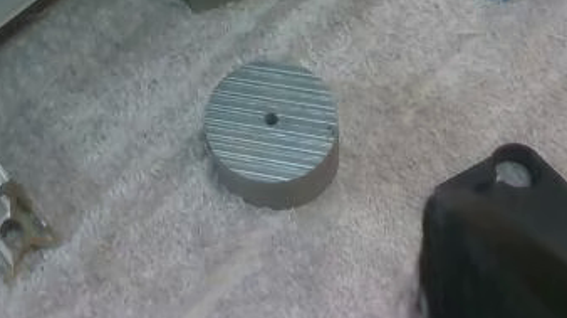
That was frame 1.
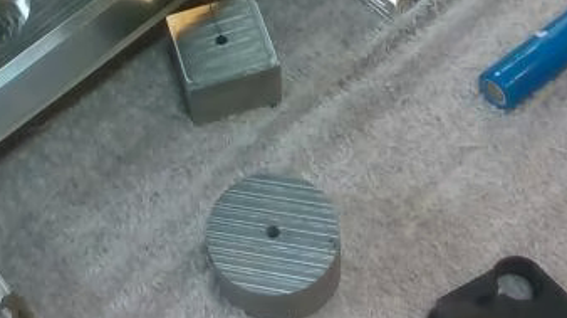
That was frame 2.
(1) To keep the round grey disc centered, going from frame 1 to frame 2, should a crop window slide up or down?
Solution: down
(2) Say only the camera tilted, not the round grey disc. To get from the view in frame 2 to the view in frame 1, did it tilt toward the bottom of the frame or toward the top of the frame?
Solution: toward the bottom of the frame
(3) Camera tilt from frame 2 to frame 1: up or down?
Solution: down
